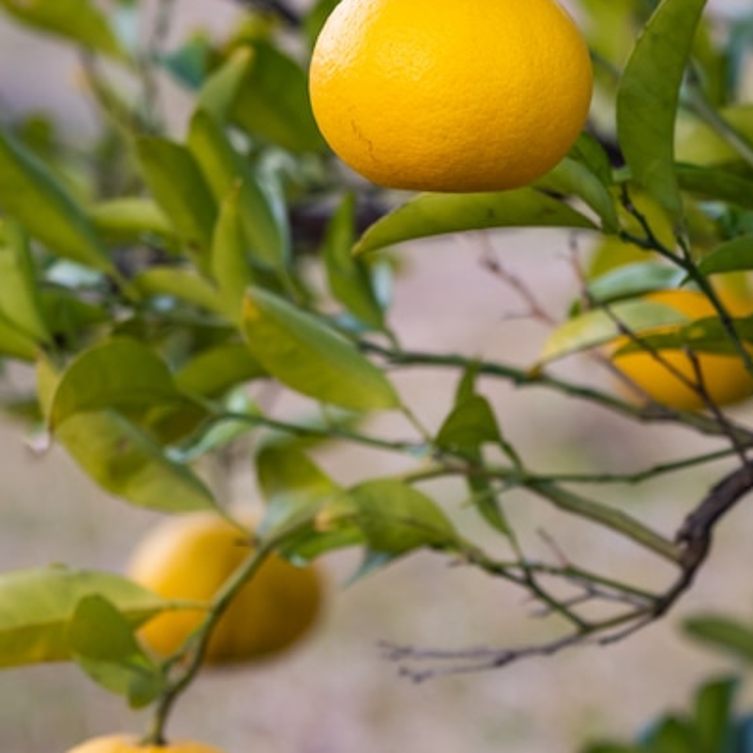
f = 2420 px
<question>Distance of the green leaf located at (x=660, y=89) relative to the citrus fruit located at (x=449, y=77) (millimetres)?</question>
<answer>Approx. 118 millimetres.</answer>
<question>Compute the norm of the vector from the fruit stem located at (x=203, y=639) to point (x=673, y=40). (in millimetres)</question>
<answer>Approx. 299 millimetres.</answer>
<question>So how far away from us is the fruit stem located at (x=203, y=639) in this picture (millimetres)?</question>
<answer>Approx. 894 millimetres.</answer>
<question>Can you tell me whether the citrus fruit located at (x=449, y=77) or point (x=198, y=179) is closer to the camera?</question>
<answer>The citrus fruit located at (x=449, y=77).</answer>
